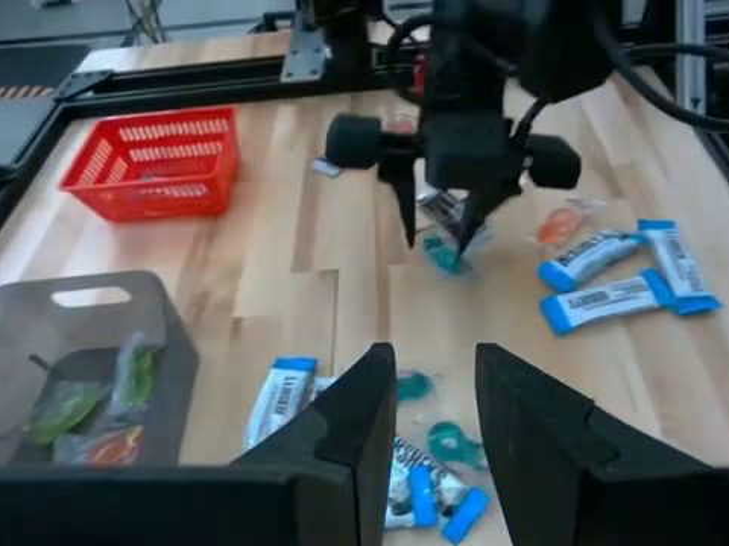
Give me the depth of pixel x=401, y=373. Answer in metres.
Roughly 0.360 m
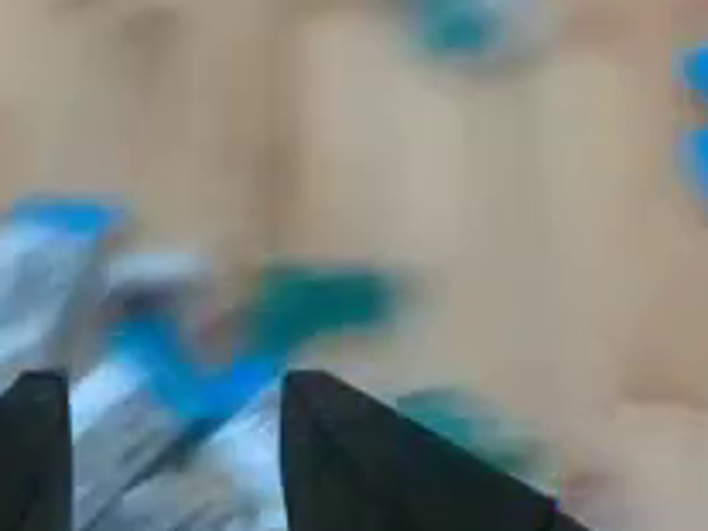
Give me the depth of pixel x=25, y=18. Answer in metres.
Roughly 0.381 m
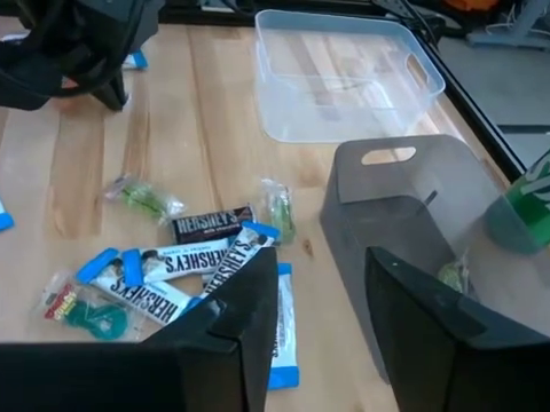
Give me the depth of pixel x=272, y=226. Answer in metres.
Roughly 0.338 m
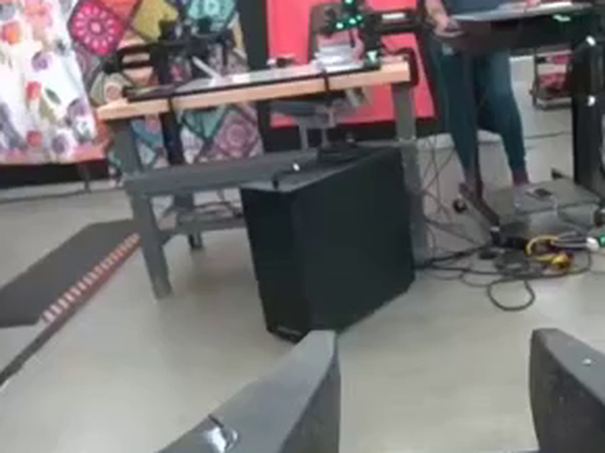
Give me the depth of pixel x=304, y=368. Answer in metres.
Roughly 0.089 m
